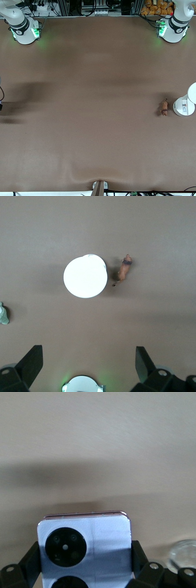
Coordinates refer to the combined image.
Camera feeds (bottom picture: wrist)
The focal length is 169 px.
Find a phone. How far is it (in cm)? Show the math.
Pixel: (84, 549)
Opposite edges: (40, 551), (131, 549)
Apparent size = √((131 − 40)² + (551 − 549)²) = 91 px
Actual size ≈ 7.1 cm
Distance from the camera = focal length × actual size ÷ apparent size = 169 × 7.1 ÷ 91 = 13.2 cm
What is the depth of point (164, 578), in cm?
10.0
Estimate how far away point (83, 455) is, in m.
0.191
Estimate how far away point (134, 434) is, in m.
0.191
